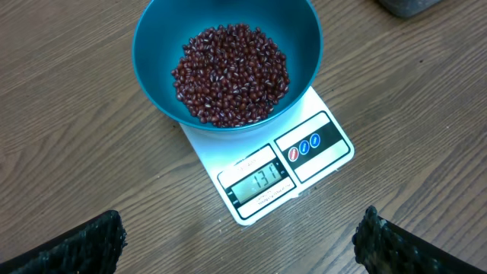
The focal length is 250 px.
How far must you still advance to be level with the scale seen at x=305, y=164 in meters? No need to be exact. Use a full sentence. Measured along the approach axis, the fingertips are short of the scale seen at x=305, y=164 by 0.16 m.
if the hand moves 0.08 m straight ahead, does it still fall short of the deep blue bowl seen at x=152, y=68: Yep
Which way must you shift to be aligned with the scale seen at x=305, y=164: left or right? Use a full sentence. To center on the scale seen at x=305, y=164, the arm must translate right.
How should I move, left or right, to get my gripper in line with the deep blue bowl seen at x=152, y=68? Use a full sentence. From the hand's current position, the deep blue bowl seen at x=152, y=68 is to the left.
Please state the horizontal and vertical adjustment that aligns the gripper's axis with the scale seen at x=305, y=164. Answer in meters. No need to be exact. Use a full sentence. Aligning the claw with the scale seen at x=305, y=164 in the gripper's own frame takes 0.07 m right and 0.07 m down.
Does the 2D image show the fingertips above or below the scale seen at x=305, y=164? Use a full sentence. The fingertips appear below the scale seen at x=305, y=164 in the 2D image.
